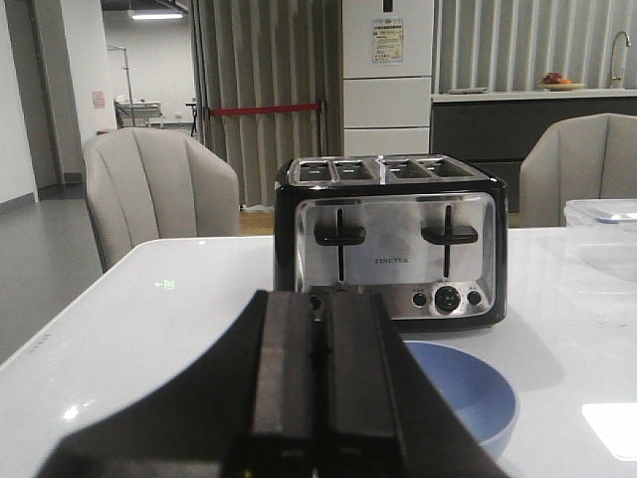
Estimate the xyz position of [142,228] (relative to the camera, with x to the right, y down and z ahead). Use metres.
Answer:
(-0.548, 0.036, 1.521)

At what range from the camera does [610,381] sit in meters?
0.463

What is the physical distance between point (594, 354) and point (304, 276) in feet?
1.023

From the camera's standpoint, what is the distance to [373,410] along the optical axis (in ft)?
0.248

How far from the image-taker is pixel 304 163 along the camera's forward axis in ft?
2.200

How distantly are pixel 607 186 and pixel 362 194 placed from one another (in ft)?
4.838

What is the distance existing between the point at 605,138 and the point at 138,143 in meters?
1.555

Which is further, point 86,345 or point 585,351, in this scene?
point 86,345

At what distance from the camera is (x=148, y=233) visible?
5.052 ft

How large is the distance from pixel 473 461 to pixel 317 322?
47 millimetres

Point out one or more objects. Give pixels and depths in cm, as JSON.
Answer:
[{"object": "blue bowl", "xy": [468, 398], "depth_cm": 40.0}]

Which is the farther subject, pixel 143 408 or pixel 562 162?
pixel 562 162

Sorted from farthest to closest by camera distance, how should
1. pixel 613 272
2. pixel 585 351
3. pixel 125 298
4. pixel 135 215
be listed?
1. pixel 135 215
2. pixel 613 272
3. pixel 125 298
4. pixel 585 351

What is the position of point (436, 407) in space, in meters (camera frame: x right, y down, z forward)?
(0.018, 0.030, 0.078)

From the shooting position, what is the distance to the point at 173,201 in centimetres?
160.2

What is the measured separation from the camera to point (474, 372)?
400mm

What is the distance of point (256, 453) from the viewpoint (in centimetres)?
7.0

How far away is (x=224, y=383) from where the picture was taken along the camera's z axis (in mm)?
79
